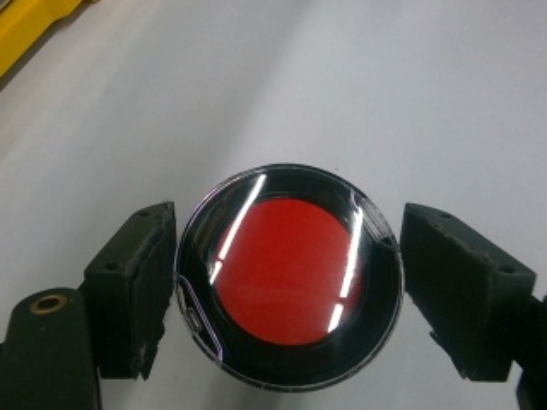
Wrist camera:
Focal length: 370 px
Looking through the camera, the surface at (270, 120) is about 19.7cm away.
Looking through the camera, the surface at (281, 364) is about 7.7cm away.
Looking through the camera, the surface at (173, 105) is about 19.5cm away.
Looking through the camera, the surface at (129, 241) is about 7.8cm away.
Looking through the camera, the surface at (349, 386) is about 14.5cm away.
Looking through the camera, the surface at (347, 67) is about 21.7cm away.
